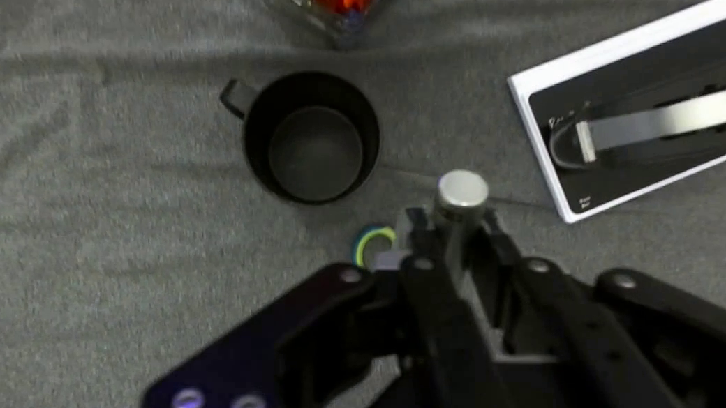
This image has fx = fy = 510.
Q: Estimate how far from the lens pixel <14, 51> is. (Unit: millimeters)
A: 395 millimeters.
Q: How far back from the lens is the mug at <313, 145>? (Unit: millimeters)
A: 391 millimeters.
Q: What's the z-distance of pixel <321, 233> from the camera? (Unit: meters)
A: 0.407 meters.
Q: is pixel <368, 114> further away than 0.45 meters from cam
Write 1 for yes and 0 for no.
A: 0
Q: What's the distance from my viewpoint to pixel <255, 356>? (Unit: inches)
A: 3.7 inches.
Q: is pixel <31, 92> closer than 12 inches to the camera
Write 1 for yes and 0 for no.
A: 0
